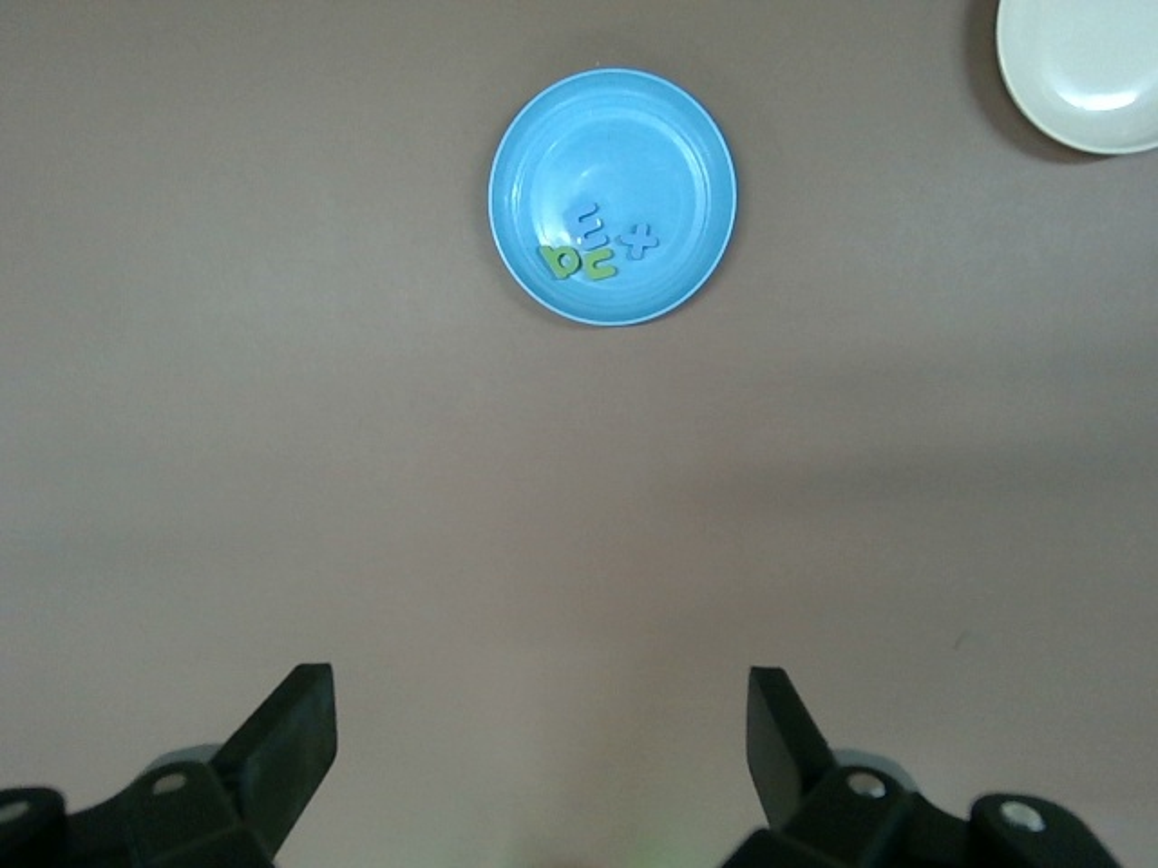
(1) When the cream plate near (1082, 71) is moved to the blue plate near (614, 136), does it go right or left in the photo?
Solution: left
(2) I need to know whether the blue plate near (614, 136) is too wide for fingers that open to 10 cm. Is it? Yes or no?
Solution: yes
